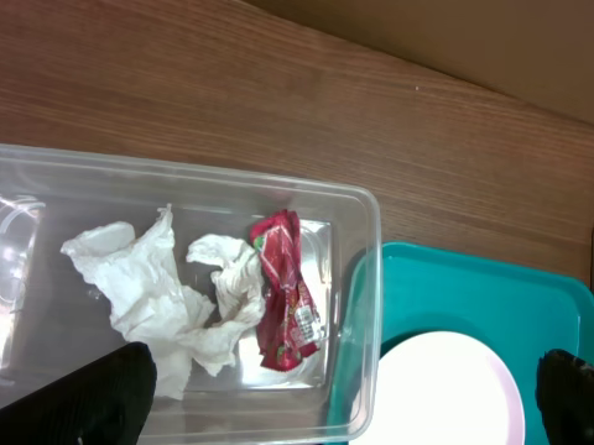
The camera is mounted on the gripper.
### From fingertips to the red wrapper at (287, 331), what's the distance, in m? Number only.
0.259

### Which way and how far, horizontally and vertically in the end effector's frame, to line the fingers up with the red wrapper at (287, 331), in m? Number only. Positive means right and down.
-0.052, 0.161

